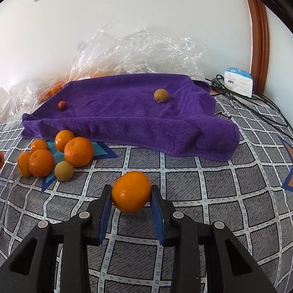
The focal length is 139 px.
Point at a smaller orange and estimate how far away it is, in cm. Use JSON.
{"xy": [131, 191], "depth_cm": 9.9}
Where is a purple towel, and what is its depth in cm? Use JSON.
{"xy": [128, 113], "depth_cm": 23.4}
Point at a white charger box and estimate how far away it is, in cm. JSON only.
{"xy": [239, 82], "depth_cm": 25.3}
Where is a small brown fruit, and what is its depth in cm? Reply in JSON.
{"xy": [63, 170], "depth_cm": 15.1}
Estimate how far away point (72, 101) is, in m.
0.316
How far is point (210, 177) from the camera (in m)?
0.131
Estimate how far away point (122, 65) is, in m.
0.362
